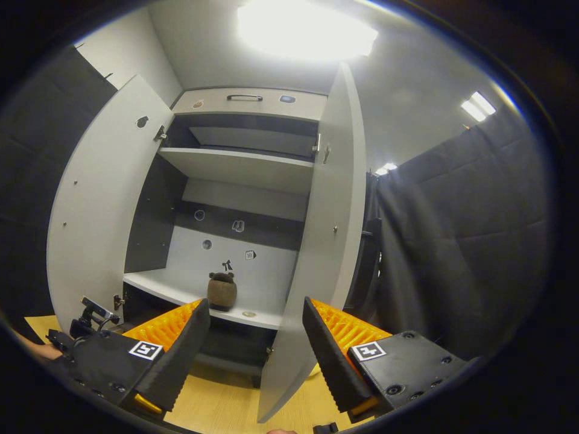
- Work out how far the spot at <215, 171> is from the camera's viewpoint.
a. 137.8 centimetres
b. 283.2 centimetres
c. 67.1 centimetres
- c. 67.1 centimetres
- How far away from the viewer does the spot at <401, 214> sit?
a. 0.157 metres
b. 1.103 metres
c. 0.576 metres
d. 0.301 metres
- b. 1.103 metres
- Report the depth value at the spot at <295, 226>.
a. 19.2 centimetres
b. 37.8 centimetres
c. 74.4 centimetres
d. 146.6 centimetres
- c. 74.4 centimetres
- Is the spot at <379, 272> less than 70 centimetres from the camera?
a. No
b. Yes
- a. No
